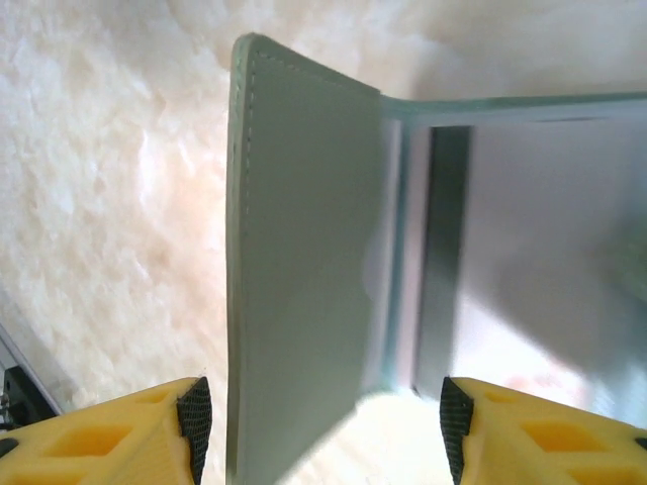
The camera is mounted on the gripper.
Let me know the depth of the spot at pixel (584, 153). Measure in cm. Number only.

10.8

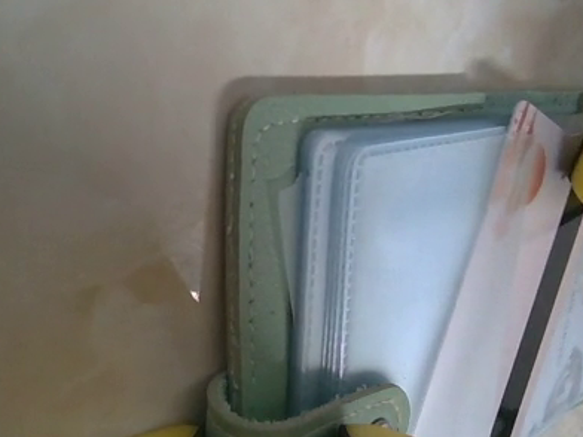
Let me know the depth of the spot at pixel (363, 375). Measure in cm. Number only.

10.0

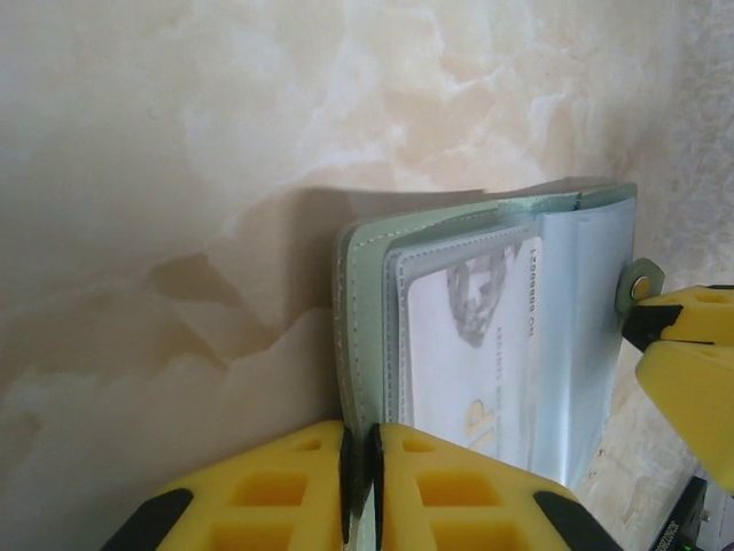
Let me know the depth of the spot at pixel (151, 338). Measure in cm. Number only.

6.8

